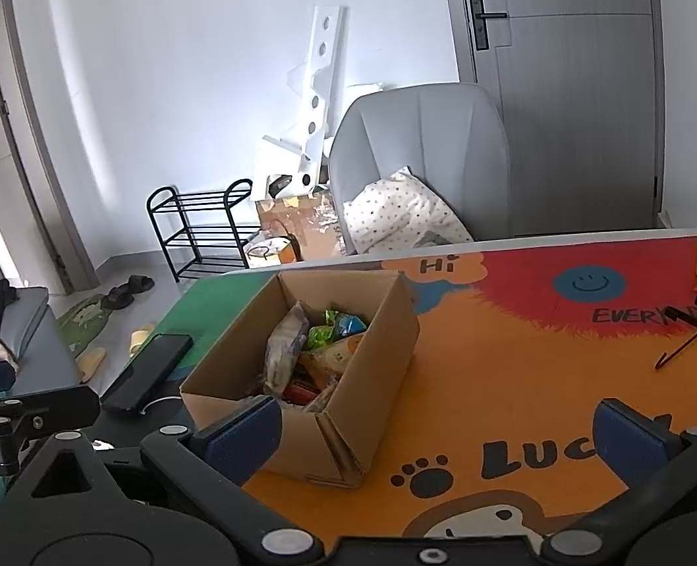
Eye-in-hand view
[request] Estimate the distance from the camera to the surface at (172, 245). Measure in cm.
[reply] approximately 272.9 centimetres
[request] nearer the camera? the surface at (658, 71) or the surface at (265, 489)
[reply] the surface at (265, 489)
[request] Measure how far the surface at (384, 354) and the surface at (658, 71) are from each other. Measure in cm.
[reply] approximately 194.2 centimetres
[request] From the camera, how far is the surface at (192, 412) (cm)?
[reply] approximately 42.3 centimetres
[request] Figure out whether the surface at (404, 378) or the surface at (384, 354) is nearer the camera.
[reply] the surface at (384, 354)
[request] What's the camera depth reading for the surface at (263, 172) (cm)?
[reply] approximately 213.7 centimetres
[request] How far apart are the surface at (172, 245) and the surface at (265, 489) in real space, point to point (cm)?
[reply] approximately 252.1 centimetres
